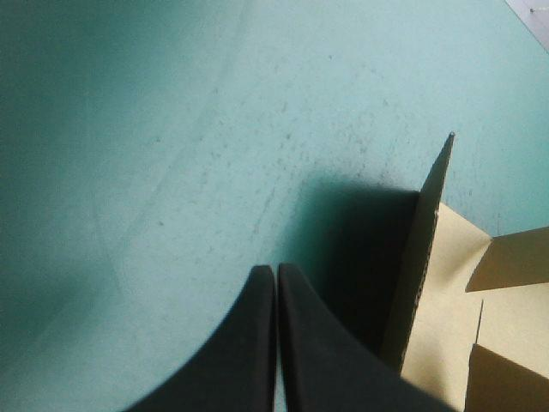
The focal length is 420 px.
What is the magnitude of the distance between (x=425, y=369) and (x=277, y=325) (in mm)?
282

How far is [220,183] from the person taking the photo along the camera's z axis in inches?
10.83

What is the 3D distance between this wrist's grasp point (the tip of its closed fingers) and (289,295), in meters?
0.025

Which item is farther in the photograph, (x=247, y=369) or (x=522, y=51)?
(x=522, y=51)

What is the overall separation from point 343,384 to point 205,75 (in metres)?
0.247

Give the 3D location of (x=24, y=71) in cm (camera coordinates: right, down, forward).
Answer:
(-13.0, -6.0, 22.6)

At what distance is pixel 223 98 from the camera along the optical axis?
286 millimetres

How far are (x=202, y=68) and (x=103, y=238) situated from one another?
0.126 metres

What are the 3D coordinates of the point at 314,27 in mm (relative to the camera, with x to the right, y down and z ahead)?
(34, -125, 340)

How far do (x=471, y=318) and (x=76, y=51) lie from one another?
0.370 meters

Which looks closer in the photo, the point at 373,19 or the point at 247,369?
the point at 247,369

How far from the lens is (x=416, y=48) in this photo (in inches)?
15.99

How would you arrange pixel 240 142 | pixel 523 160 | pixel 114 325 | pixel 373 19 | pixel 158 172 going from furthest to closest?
pixel 523 160 → pixel 373 19 → pixel 240 142 → pixel 158 172 → pixel 114 325

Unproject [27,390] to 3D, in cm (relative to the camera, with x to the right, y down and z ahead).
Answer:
(-11.7, 9.9, 20.5)

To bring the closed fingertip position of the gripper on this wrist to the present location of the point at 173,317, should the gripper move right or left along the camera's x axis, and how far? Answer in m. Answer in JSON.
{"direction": "left", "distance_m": 0.058}

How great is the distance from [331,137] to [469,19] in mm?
255

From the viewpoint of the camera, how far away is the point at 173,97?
0.877 ft

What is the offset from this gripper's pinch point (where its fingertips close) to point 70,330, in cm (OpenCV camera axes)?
(-10.4, 4.3, 9.8)

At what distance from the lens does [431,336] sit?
349 millimetres

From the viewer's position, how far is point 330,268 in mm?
310

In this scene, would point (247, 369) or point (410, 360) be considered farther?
point (410, 360)

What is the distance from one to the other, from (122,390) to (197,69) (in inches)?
7.65

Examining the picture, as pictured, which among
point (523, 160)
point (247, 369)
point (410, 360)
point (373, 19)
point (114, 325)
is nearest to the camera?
point (247, 369)

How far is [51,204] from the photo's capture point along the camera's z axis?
0.730 feet

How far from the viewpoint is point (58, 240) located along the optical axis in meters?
0.222

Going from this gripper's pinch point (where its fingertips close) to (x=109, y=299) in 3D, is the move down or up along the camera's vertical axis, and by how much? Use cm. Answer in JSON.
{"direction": "down", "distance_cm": 3.1}

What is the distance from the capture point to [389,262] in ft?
1.124
